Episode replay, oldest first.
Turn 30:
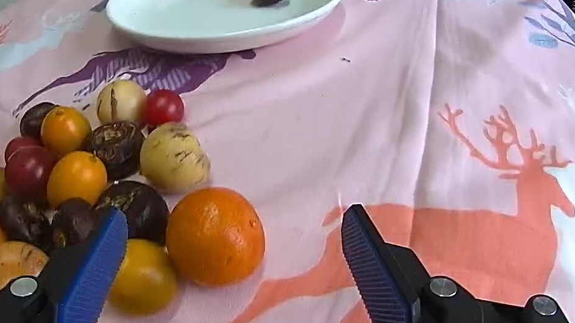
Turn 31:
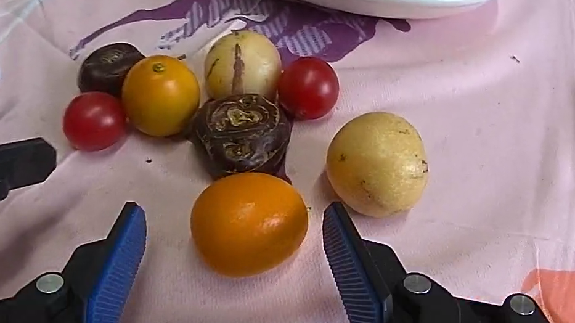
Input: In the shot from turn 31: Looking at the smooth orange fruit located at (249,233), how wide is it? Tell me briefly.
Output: It's about 4.0 cm across.
